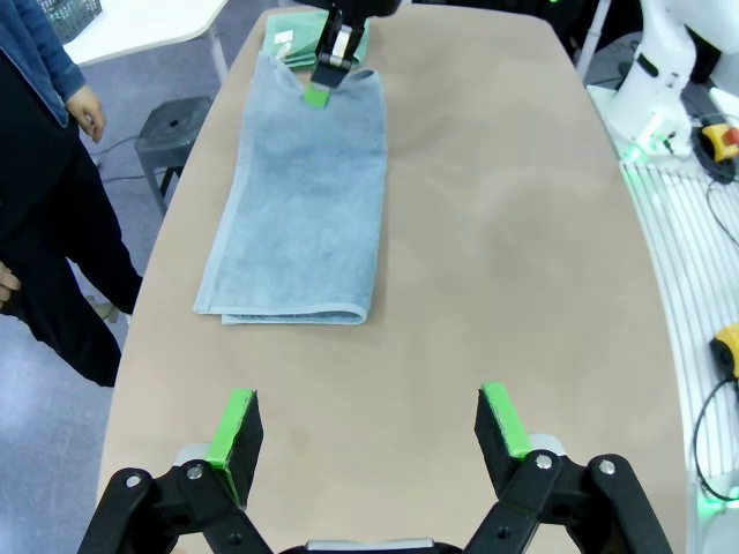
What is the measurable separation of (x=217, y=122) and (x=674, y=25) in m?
0.79

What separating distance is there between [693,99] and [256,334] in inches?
44.68

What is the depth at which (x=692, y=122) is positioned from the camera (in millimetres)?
745

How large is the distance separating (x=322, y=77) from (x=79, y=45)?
37.87 inches

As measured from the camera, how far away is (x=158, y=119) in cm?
126.3

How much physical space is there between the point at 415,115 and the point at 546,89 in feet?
0.79

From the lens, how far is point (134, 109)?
196.0 centimetres

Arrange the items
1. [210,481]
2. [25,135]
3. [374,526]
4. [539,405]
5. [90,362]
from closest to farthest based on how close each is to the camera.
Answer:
[210,481]
[374,526]
[539,405]
[25,135]
[90,362]

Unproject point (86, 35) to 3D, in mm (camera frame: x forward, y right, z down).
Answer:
(809, -773, -684)

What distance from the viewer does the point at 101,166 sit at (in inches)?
69.20

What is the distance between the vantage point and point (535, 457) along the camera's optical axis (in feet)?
0.31

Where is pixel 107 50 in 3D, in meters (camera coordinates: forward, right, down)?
(0.732, -0.607, -0.547)

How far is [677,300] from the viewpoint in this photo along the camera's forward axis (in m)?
0.56

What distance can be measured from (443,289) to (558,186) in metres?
0.22

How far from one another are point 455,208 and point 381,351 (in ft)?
0.62

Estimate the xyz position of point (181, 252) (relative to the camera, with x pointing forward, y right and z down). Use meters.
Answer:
(0.447, -0.213, -0.037)

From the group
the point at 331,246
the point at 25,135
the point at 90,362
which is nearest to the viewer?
the point at 331,246

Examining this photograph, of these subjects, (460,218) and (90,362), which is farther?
(90,362)

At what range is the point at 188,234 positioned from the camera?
457 mm

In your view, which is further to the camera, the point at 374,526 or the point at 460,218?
the point at 460,218

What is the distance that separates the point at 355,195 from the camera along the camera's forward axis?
47.3cm

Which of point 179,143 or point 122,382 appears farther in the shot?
point 179,143

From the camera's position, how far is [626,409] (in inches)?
13.79
